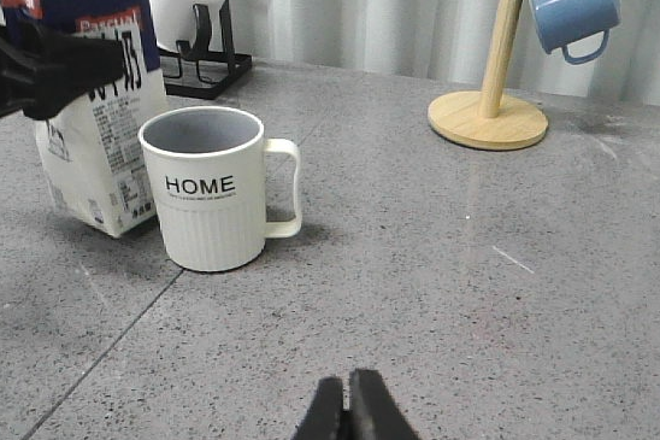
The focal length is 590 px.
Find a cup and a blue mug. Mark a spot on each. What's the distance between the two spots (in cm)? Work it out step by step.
Cup: pixel (192, 144), depth ≈ 43.9 cm
Blue mug: pixel (572, 10), depth ≈ 53.5 cm
Difference across the image ≈ 34.6 cm
Depth difference = 53.5 − 43.9 = 9.6 cm
Straight-line distance = √(difference across the image² + depth difference²) = √(34.6² + 9.6²) = 35.9 cm
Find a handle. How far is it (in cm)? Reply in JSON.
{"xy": [288, 228], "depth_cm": 45.5}
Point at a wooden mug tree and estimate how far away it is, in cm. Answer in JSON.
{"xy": [483, 119], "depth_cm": 63.1}
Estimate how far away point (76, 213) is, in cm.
45.8
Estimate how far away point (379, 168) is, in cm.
56.7
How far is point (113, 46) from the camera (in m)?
0.380
